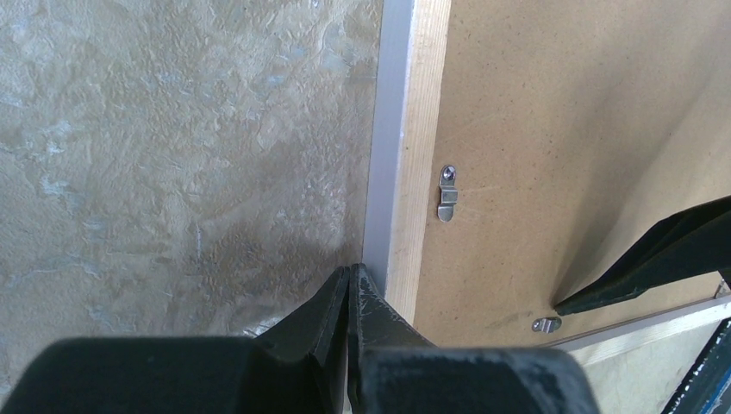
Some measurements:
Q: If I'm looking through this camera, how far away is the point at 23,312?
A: 10.4 cm
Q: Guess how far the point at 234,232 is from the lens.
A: 12.6 cm
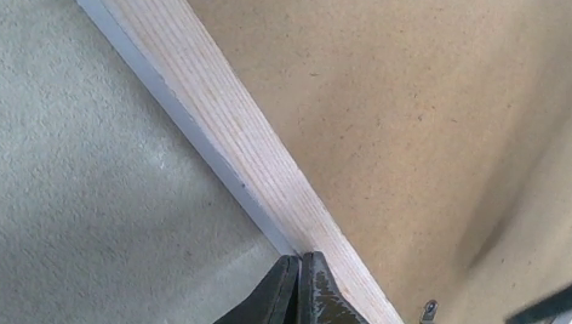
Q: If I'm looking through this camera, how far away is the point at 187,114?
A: 12.7 cm
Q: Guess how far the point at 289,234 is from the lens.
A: 14.6 cm
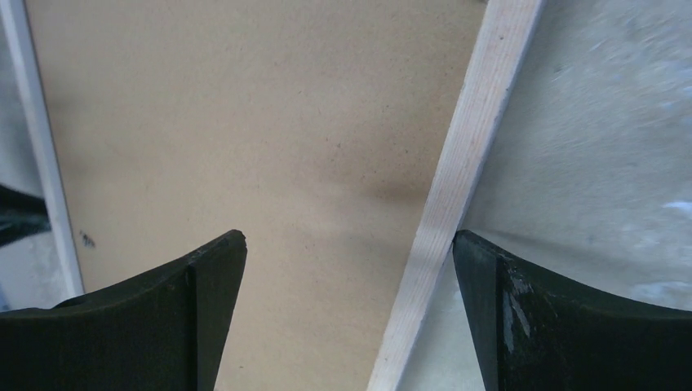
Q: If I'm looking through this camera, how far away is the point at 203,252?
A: 11.3 cm
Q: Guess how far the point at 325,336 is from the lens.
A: 21.8 cm
